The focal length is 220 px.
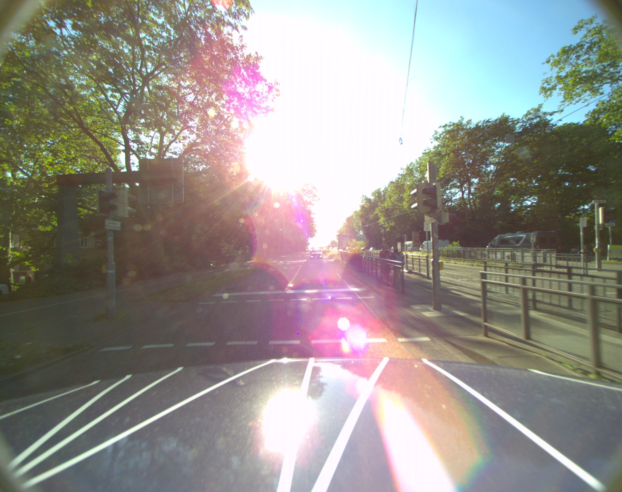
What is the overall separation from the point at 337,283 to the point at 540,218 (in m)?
30.8

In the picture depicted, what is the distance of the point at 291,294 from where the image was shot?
829cm

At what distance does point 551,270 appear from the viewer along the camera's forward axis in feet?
42.1

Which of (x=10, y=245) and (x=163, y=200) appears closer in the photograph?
(x=163, y=200)

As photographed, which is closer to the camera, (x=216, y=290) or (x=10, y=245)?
(x=216, y=290)

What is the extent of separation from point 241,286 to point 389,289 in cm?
681

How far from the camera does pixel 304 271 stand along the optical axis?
15496mm

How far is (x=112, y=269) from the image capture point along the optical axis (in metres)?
10.1

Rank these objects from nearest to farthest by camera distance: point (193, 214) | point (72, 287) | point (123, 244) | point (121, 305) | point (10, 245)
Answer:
point (121, 305)
point (72, 287)
point (123, 244)
point (193, 214)
point (10, 245)

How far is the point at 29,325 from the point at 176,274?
9255 millimetres

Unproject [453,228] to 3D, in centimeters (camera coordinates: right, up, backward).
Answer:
(2588, 323, -3960)

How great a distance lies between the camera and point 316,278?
12597 mm

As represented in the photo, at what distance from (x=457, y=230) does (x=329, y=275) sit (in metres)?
37.6

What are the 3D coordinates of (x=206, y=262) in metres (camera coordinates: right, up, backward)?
(-9.10, -1.45, -19.02)

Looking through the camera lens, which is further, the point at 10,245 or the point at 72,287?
the point at 10,245

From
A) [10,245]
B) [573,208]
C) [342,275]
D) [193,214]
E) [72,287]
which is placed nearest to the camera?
[72,287]

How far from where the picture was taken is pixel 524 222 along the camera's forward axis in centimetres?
3052

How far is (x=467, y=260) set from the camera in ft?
65.5

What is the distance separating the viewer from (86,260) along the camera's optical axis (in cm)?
1001

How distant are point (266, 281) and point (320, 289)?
3.74 meters

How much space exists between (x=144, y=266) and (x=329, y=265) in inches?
549

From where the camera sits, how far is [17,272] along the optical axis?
2814 cm

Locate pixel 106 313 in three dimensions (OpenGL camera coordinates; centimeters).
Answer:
(-574, -188, -616)
